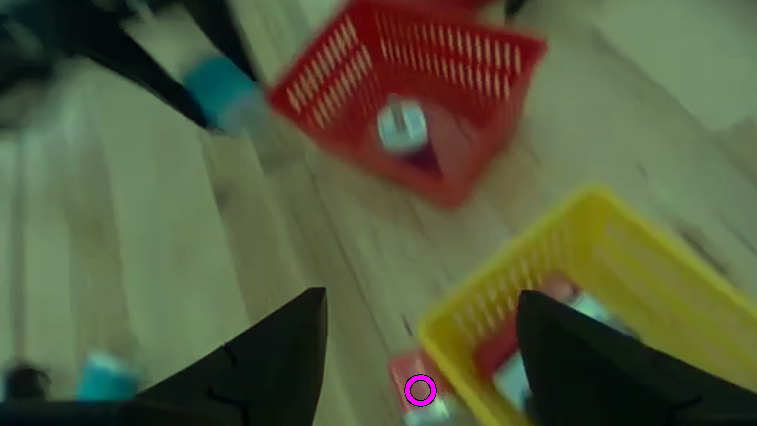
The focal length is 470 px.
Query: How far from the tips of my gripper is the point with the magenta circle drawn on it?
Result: 13.9 centimeters.
